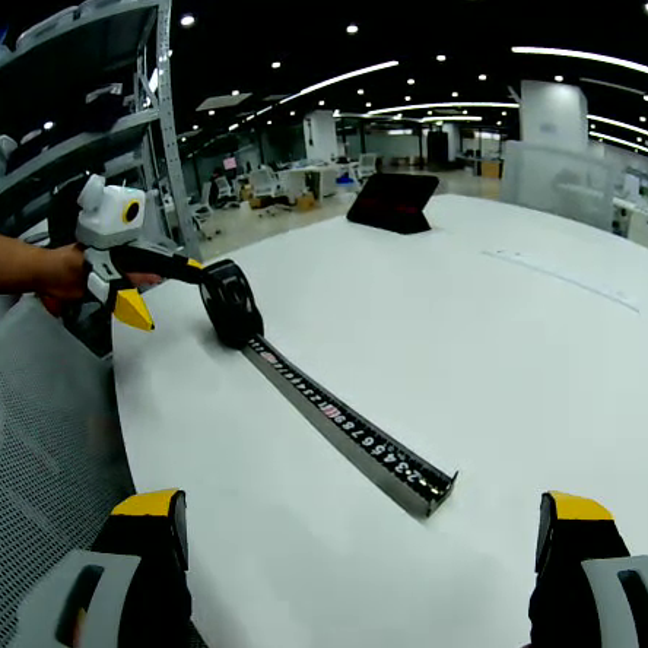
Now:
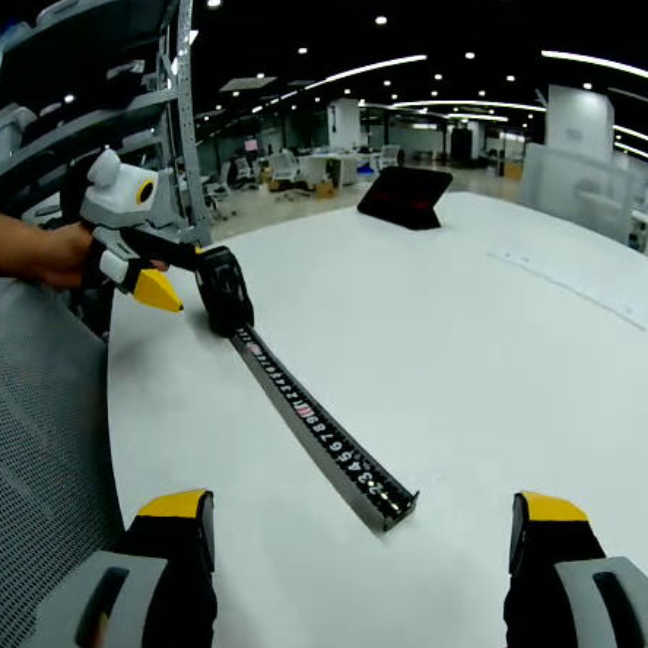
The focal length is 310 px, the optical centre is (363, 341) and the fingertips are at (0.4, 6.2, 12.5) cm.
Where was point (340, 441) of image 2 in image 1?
[372, 436]
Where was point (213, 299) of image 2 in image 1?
[220, 312]
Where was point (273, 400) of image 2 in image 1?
[296, 404]
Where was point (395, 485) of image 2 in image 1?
[433, 471]
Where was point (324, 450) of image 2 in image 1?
[357, 445]
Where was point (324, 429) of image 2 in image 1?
[354, 427]
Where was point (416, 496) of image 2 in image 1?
[454, 479]
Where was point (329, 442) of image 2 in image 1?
[360, 438]
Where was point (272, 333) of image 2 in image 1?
[283, 341]
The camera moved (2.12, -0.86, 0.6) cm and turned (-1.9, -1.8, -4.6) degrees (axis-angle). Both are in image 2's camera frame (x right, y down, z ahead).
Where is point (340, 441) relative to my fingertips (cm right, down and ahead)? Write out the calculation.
In image 1: (372, 436)
Lens distortion: small
Corrected for the turn = (372, 436) rotated by (1.9, 1.8, 4.6) degrees = (374, 426)
Shift in x = 374 - 340 = 34 px
Pixels from centre = 374 - 363 = 11 px
Depth = (focal length · move right - pixels from centre · move ahead) / shift = (310 · 2.12 - 11 · 0.6) / 34 = (657.2 - 6.6) / 34 = 650.6 / 34 = 19.1 cm
Right of the camera ≈ -1.5 cm
Down from the camera ≈ 6.4 cm
From the fingertips = (right, down, depth) - fingertips = (-1.5, 6.4, 19.1) - (0.4, 6.2, 12.5) = (-1.9, 0.2, 6.6) cm
Between the fingers? no
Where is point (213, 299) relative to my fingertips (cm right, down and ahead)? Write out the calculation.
In image 1: (220, 312)
Lens distortion: too large to triangulate
Depth by eye ≈ 29.1 cm
Right of the camera ≈ -15.5 cm
Down from the camera ≈ -4.3 cm
From the fingertips = (right, down, depth) - fingertips = (-15.5, -4.3, 29.1) - (0.4, 6.2, 12.5) = (-15.9, -10.5, 16.6) cm
Between the fingers? no
